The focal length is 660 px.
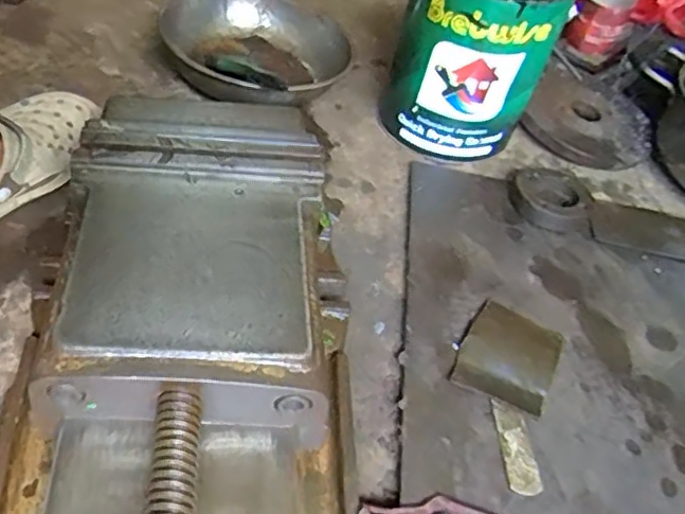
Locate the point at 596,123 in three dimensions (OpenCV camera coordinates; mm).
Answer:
(314, -170, 888)

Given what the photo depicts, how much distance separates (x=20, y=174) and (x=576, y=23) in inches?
32.86

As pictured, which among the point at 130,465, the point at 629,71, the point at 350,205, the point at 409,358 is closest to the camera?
the point at 130,465

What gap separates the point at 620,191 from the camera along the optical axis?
0.83 m

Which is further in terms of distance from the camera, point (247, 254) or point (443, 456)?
point (443, 456)

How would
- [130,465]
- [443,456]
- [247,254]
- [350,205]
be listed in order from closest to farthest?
[130,465], [247,254], [443,456], [350,205]

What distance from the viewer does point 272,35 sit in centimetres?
94.3

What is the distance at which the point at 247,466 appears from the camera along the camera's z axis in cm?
40.9

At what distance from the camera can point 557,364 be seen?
616 mm

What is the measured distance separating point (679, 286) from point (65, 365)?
1.984 feet

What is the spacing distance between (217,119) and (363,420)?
0.29 m

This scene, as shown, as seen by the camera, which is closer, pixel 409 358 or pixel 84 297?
pixel 84 297

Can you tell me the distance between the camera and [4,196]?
57.5 cm

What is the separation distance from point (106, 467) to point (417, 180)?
489 millimetres

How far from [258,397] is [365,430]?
0.16 metres

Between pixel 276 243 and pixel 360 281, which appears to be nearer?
pixel 276 243

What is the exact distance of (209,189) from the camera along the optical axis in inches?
19.69

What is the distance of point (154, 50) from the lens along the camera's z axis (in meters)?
0.89

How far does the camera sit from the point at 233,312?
16.60 inches

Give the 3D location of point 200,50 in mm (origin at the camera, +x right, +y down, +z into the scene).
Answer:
(-178, -259, 801)

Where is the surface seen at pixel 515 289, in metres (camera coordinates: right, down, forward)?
(0.161, 0.031, 0.669)

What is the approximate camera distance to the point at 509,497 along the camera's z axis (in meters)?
0.51

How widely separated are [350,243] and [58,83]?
45.5 cm
